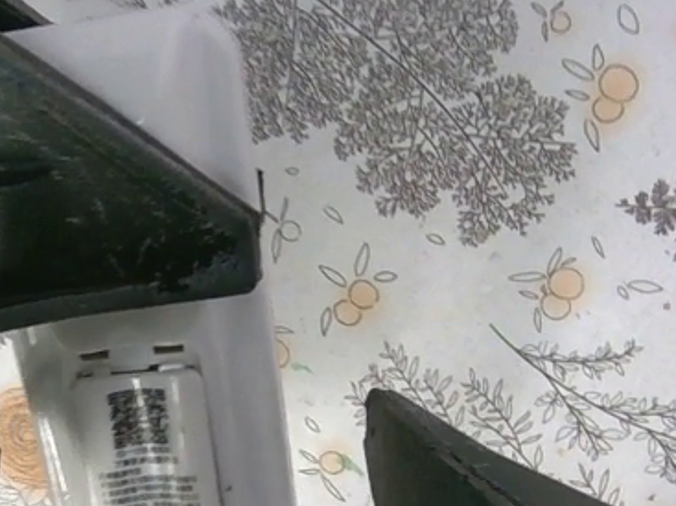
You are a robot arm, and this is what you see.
Looking at this photo, what's the depth of pixel column 531, row 385?
(A) 0.027 meters
(B) 0.263 meters
(C) 0.058 meters
(D) 0.124 meters
(B) 0.263 meters
Could you estimate how far pixel column 87, row 124 is from the camera?
(A) 0.052 meters
(B) 0.549 meters
(C) 0.250 meters
(D) 0.114 meters
(D) 0.114 meters
What's the distance from my viewpoint to pixel column 400, row 431?
(A) 0.127 meters
(B) 0.189 meters
(C) 0.282 meters
(A) 0.127 meters
How far from the camera would you say pixel column 72, row 494 is?
(A) 0.254 meters
(B) 0.142 meters
(B) 0.142 meters
